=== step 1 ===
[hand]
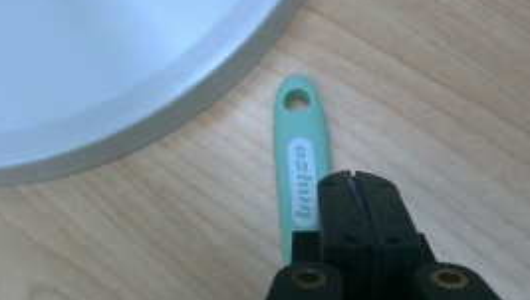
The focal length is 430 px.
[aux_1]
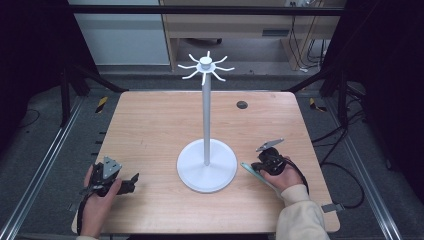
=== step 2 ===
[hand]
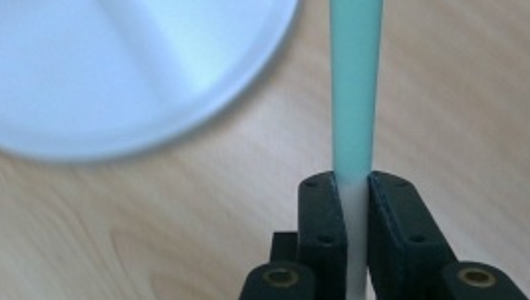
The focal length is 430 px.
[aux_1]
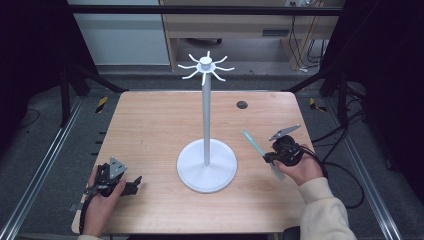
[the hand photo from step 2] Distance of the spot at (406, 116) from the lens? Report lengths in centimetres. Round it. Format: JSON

{"value_cm": 20}

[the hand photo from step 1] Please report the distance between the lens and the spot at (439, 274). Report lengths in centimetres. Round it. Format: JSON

{"value_cm": 7}

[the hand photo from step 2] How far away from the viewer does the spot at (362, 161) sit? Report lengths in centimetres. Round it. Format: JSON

{"value_cm": 10}

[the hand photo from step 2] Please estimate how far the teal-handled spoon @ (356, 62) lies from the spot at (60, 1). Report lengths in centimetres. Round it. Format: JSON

{"value_cm": 21}

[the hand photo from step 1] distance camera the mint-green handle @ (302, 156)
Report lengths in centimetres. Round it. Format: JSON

{"value_cm": 11}

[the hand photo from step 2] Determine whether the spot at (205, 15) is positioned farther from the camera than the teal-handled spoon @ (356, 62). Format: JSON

{"value": true}

